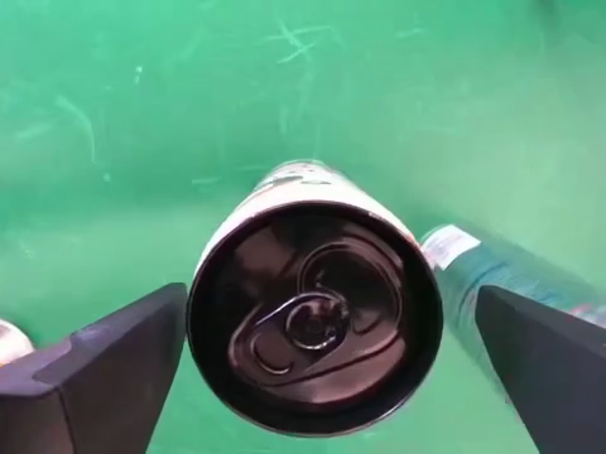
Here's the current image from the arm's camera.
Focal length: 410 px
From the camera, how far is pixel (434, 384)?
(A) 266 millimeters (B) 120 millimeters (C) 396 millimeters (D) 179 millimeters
(A) 266 millimeters
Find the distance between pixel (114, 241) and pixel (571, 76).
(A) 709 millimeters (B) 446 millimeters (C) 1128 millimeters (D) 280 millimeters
(D) 280 millimeters
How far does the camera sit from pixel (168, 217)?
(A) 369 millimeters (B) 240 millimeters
(B) 240 millimeters
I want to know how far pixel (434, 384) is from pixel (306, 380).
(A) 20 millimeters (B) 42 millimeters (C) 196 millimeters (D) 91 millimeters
(C) 196 millimeters
